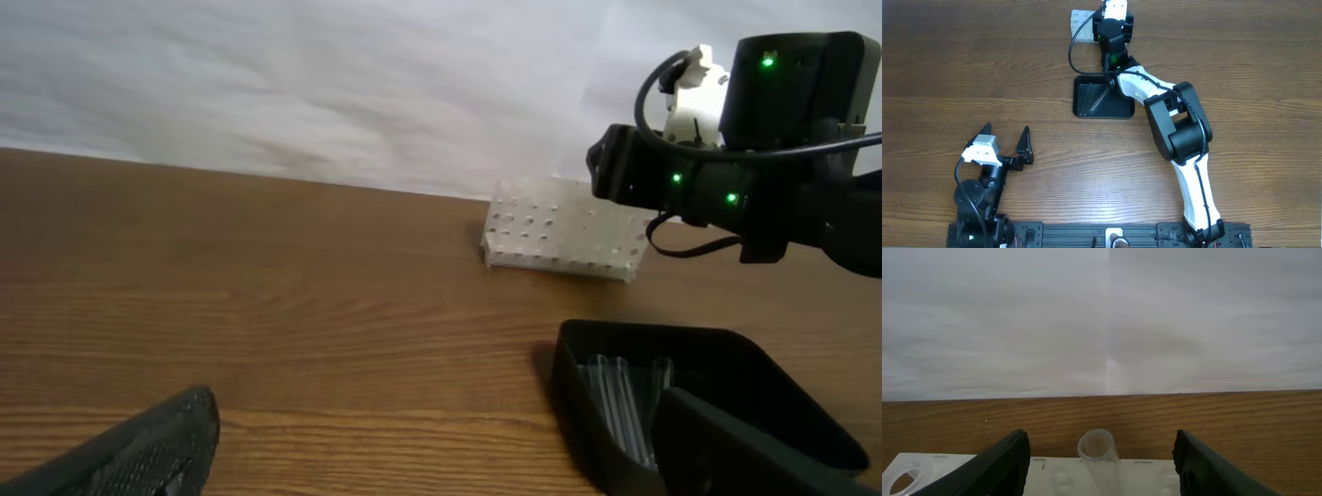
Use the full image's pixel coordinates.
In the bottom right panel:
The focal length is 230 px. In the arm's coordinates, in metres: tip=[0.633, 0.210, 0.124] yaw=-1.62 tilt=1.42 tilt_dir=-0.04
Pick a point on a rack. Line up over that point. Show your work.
Rack: at (923, 471)
Going straight down, the gripper lands at: (1103, 486)
Gap right in the image ≈ -0.108 m
Gap up in the image ≈ 0.008 m
Image right, in the arm's axes = (cos(yaw), sin(yaw)) = (cos(-1.62), sin(-1.62)) = (-0.049, -0.999)
Image up, in the arm's axes = (-sin(yaw), cos(yaw)) = (0.999, -0.049)
Move = gap right * image right + gap up * image up = -0.108 * (-0.049, -0.999) + 0.008 * (0.999, -0.049) = (0.013, 0.107) m
Goal = tip + move = (0.633, 0.210) + (0.013, 0.107) = (0.646, 0.317) m
Distance to move = sqrt(0.013^2 + 0.107^2) = 0.108 m
Lined up to begin with (within 0.02 m)? 0.108 >= 0.02, so no
